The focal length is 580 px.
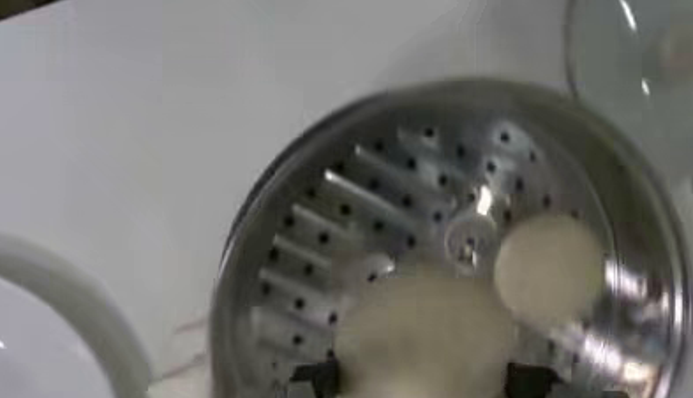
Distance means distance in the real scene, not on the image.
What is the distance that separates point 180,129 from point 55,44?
0.361 feet

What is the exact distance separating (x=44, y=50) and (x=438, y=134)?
0.32 metres

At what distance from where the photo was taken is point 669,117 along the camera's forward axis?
56.1cm

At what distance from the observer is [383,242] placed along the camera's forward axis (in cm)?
38.5

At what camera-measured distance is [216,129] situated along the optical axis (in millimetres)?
499

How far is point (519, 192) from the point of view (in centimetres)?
39.6

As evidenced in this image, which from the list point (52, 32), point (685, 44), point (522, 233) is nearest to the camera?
point (522, 233)

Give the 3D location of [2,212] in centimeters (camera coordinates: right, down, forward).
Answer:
(-27.2, 1.1, 48.1)

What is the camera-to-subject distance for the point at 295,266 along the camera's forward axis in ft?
1.23

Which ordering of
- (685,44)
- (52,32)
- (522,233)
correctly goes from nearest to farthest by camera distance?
(522,233), (52,32), (685,44)

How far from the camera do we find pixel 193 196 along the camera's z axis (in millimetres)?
501

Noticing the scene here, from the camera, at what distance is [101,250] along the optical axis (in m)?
0.49

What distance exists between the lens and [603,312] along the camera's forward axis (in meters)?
0.40

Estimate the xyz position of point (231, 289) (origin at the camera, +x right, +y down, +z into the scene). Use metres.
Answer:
(-0.066, 0.053, 0.341)

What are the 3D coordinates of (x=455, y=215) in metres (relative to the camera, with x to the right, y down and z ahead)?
(0.076, 0.012, 0.391)

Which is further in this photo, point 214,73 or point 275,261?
point 214,73

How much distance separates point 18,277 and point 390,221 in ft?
1.04

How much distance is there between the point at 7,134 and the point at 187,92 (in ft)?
0.46

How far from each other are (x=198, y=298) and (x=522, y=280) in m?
0.29

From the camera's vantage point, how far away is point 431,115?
373 millimetres

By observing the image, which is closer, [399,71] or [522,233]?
[522,233]

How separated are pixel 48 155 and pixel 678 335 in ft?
1.58
